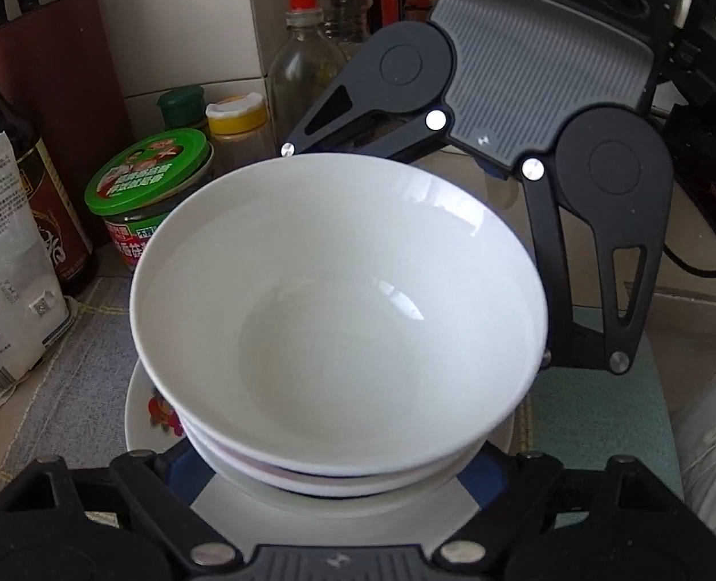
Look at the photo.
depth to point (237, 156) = 31.8 cm
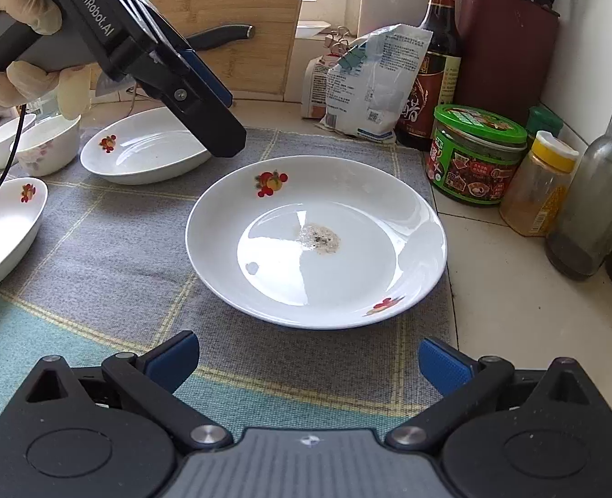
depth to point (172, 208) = 29.1 cm
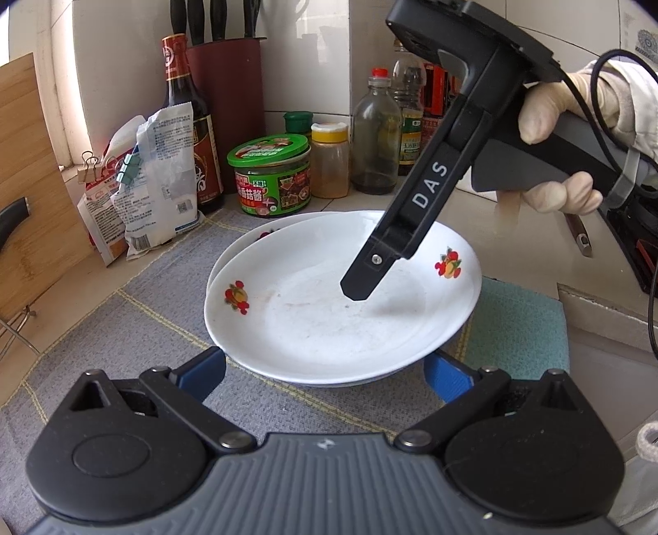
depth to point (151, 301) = 26.1 cm
